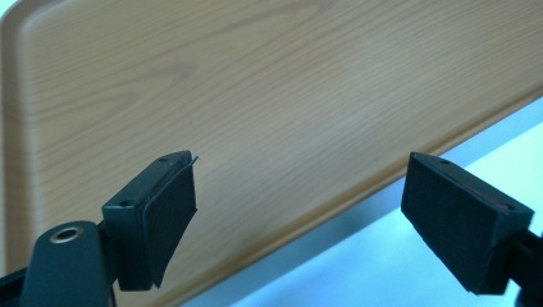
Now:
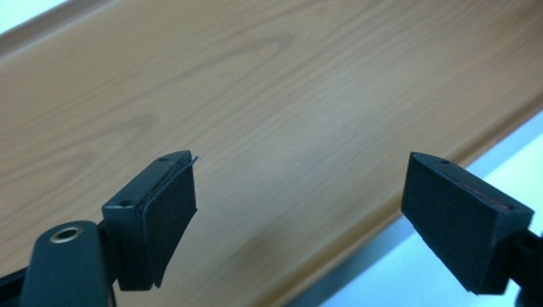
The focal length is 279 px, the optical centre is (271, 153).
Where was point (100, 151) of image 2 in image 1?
[142, 92]
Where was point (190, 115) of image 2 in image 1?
[228, 65]
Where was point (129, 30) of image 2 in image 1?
out of view
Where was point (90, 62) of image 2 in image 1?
[135, 14]
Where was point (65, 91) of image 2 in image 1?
[111, 39]
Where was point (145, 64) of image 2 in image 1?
[187, 18]
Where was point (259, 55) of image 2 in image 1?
[298, 15]
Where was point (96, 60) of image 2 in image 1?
[141, 13]
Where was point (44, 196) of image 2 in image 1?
[88, 128]
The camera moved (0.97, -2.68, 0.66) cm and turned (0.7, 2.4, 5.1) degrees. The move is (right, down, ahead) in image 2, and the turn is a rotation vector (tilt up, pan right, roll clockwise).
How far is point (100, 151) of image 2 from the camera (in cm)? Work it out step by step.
Same point in image 1: (142, 92)
Lens distortion: small
With the camera's turn undone = (142, 92) rotated by (-0.7, -2.4, -5.1) degrees = (123, 107)
Shift in y = 107 - 151 = -44 px
Pixels from centre = 107 - 153 = -46 px
Depth = (focal length * move down - pixels from centre * move ahead) / shift = (279 * (-2.68) - (-46) * 0.66) / (-44) = (-747.72 - (-30.36)) / (-44) = -717.36 / (-44) = 16.3 cm
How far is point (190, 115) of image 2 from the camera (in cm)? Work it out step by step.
Same point in image 1: (228, 65)
Lens distortion: small
With the camera's turn undone = (228, 65) rotated by (-0.7, -2.4, -5.1) degrees = (209, 73)
Shift in y = 73 - 115 = -42 px
Pixels from centre = 73 - 153 = -80 px
Depth = (focal length * move down - pixels from centre * move ahead) / shift = (279 * (-2.68) - (-80) * 0.66) / (-42) = (-747.72 - (-52.8)) / (-42) = -694.92 / (-42) = 16.5 cm
